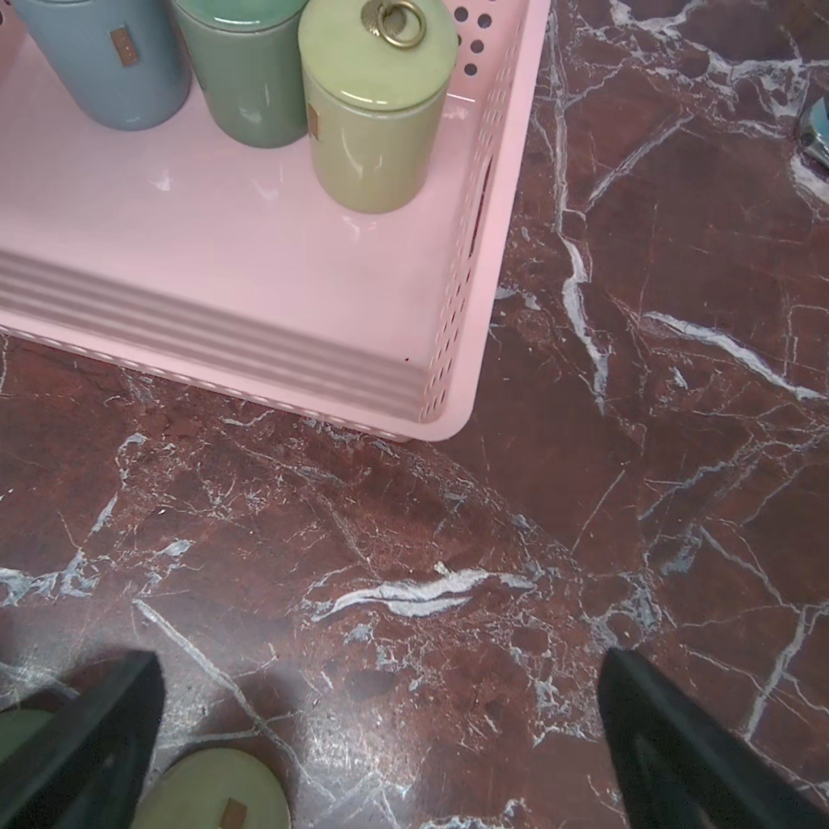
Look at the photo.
With the gripper as reference, the pink basket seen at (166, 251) sits to the left.
With the gripper as reference, the blue canister sits to the left.
From where the picture was taken, the pink basket is about 29.4 centimeters away.
For the fingers to point right at the blue canister, the wrist-cam view says move up.
